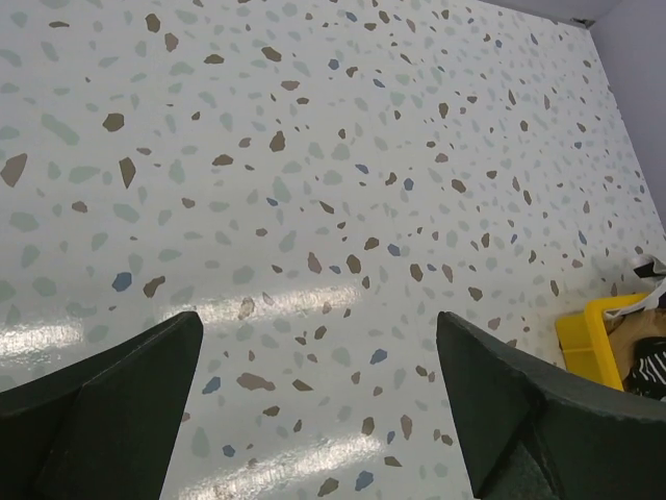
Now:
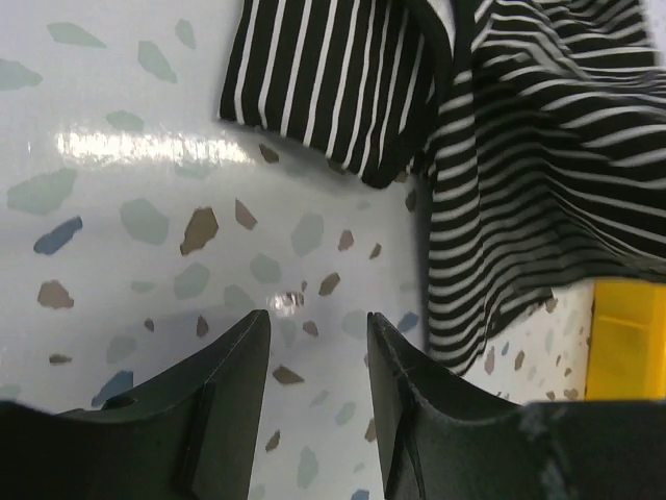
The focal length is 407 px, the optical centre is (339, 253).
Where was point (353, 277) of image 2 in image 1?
[335, 328]
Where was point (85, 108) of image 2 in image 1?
[196, 261]
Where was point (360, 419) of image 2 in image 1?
[355, 418]
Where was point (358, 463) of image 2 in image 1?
[359, 450]
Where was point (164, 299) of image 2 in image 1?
[232, 341]
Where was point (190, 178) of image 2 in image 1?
[240, 284]
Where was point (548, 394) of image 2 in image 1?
hidden
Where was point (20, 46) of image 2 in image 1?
[175, 243]
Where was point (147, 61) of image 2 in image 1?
[219, 239]
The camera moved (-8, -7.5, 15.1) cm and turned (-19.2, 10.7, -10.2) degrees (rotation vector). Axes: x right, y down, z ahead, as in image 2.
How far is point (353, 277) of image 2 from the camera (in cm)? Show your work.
In image 1: (335, 328)
Lens distortion: small
Corrected for the turn = (335, 328) rotated by (19.2, -10.7, 10.2) degrees = (257, 182)
Parallax in x = 257 − 353 = -96 px
Pixels from centre = 257 − 339 = -82 px
Depth = (focal length × move right − pixels from centre × move ahead) ÷ parallax = (407 × (-8) − (-82) × 15.1) ÷ (-96) = (-3256 − (-1238.2)) ÷ (-96) = -2017.8 ÷ (-96) = 21.0 cm
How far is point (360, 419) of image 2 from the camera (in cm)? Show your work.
In image 1: (355, 418)
Lens distortion: small
Corrected for the turn = (355, 418) rotated by (19.2, -10.7, 10.2) degrees = (264, 269)
Parallax in y = 269 − 419 = -150 px
Pixels from centre = 269 − 253 = 16 px
Depth = (focal length × move down − pixels from centre × move ahead) ÷ parallax = (407 × (-7.5) − 16 × 15.1) ÷ (-150) = (-3052.5 − 241.6) ÷ (-150) = -3294.1 ÷ (-150) = 22.0 cm
